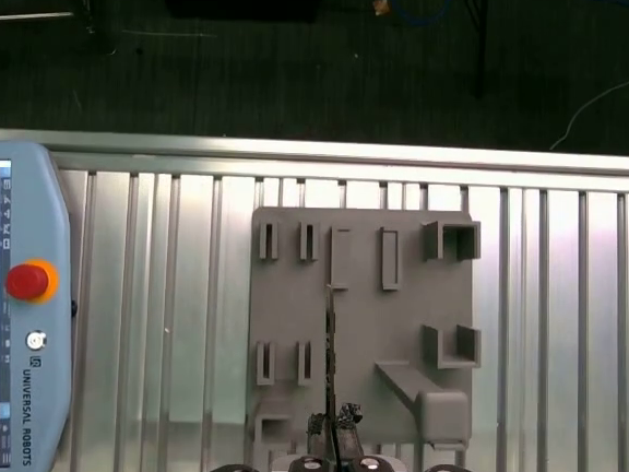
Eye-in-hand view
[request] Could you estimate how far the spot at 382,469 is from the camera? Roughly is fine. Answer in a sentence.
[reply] The distance from the camera to the spot at 382,469 is 0.11 meters.
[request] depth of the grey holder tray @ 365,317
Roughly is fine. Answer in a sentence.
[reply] From the viewpoint of this photo, the grey holder tray @ 365,317 is 0.40 meters away.
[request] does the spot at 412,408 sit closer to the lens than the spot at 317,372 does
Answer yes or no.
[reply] Yes
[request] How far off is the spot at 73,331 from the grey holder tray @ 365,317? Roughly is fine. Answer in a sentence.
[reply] Measured point to point, the grey holder tray @ 365,317 and the spot at 73,331 are 0.27 meters apart.
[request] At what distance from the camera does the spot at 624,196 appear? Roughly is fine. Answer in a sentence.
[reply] Looking through the camera, the spot at 624,196 is about 0.44 meters away.
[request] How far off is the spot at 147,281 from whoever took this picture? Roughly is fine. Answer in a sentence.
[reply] Judging by eye, the spot at 147,281 is 0.40 meters from the camera.
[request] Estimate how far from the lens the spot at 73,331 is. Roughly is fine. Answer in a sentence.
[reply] The camera sees the spot at 73,331 at a depth of 0.39 meters.
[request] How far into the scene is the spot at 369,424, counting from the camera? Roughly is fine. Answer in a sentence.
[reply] From where the picture was taken, the spot at 369,424 is about 0.39 meters away.
